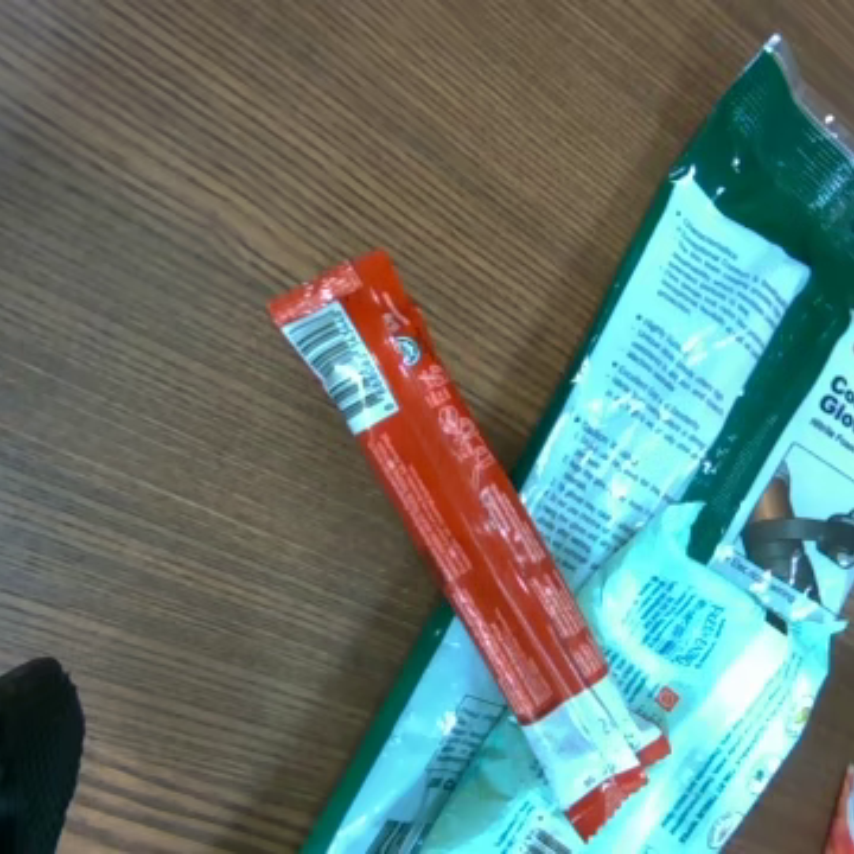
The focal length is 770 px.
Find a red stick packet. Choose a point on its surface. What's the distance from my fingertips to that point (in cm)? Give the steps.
Where the fingertips would meet: pixel (474, 701), depth ≈ 9.5 cm
Red stick packet: pixel (349, 321), depth ≈ 19.2 cm
Ahead = object depth − fingertip depth = 19.2 − 9.5 = 9.7 cm
Right of the fingertips ≈ -3.2 cm
Down from the fingertips ≈ -6.0 cm
Total distance = √(ahead² + right² + down²) = √(9.7² + (-3.2)² + (-6.0)²) = 11.8 cm
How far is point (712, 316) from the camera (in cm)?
22.5
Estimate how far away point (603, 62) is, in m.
0.217
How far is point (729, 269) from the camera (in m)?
0.227
